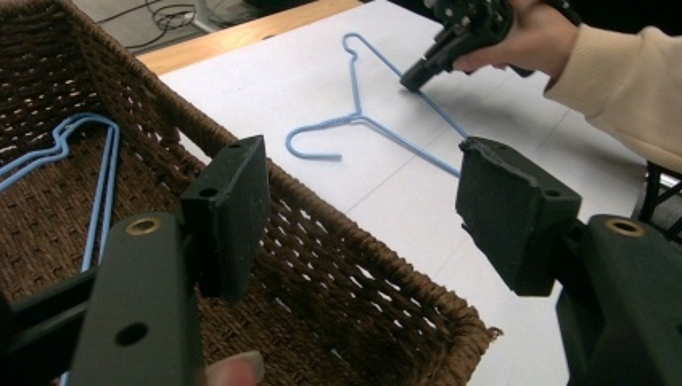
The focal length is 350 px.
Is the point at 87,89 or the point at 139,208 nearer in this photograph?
the point at 139,208

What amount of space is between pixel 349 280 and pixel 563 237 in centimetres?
11.1

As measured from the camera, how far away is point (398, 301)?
156mm

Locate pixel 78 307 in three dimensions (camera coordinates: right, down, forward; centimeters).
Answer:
(-5.0, 2.2, 6.6)

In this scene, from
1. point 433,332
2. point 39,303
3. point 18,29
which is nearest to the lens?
point 39,303

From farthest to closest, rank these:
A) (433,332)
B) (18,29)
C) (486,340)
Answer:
(18,29) → (433,332) → (486,340)

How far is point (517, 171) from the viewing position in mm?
87

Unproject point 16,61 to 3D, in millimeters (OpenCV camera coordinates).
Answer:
(-257, -104, 276)

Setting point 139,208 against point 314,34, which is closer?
point 139,208

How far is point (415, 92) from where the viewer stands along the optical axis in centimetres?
45.2

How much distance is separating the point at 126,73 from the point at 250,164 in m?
0.214

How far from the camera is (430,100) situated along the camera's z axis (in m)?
0.445

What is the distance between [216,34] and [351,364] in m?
0.528

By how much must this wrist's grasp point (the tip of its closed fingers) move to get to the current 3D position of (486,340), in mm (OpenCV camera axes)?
(48, 58, 19)

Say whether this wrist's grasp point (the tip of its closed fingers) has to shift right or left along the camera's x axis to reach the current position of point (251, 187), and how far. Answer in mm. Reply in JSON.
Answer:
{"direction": "left", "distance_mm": 30}

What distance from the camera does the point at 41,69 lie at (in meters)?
0.290

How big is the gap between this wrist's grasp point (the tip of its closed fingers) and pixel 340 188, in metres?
0.223

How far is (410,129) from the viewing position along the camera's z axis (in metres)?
0.405

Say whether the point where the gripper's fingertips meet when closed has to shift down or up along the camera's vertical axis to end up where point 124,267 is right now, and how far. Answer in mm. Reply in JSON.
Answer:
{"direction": "down", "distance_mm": 18}

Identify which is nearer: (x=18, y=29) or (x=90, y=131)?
(x=18, y=29)

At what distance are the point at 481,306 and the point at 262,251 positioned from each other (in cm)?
17.0

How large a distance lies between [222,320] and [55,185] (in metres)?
0.194

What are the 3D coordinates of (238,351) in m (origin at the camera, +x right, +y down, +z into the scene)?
(-0.065, 0.101, 0.222)

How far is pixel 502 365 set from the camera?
0.777 feet

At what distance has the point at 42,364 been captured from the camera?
0.062 meters

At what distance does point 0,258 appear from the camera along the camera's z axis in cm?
24.6

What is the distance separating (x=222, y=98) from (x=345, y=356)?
31.5 cm
